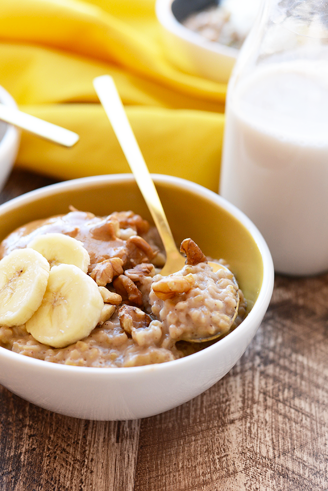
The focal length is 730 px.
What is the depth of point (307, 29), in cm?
34.0
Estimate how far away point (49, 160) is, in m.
0.43
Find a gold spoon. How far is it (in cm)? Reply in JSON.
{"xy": [145, 179], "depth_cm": 35.7}
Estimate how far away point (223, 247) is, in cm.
35.1
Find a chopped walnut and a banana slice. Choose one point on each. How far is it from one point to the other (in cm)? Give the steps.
Chopped walnut: at (172, 286), depth ≈ 29.1 cm
Banana slice: at (66, 307), depth ≈ 29.3 cm
Offset in the image plane ≈ 4.4 cm
Depth offset = 29.3 - 29.1 = 0.2 cm
Total distance = √(offset in the image plane² + depth offset²) = √(4.4² + 0.2²) = 4.4 cm
